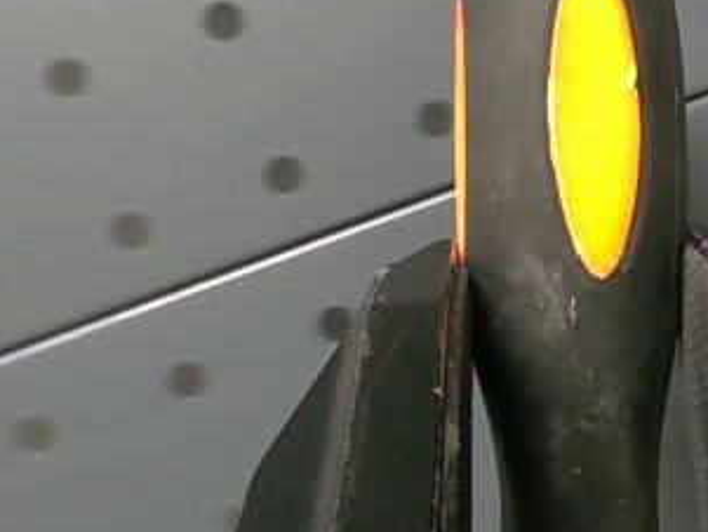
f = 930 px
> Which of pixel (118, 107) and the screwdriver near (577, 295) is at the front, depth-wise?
The screwdriver near (577, 295).
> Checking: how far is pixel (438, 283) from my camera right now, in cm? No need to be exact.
9 cm.
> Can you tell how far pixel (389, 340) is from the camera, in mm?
78 mm.
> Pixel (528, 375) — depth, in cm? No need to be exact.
9 cm.
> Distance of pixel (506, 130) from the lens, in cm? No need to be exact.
9 cm.
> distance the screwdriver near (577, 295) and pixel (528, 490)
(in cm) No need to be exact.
2 cm.
